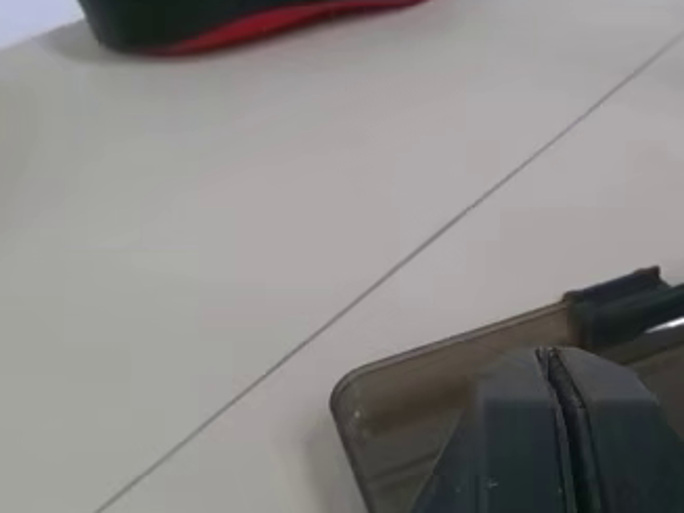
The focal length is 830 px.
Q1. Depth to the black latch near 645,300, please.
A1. Estimated at 246 mm.

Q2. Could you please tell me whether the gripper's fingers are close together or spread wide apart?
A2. Close together

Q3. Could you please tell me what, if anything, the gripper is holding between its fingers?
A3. The gripper does not appear to be holding anything between its fingers.

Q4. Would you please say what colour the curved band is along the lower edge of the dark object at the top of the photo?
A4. Red

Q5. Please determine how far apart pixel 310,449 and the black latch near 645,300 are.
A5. Roughly 111 mm.

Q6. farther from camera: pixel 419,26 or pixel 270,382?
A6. Pixel 419,26.

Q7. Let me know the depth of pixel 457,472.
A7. Depth: 70 mm.

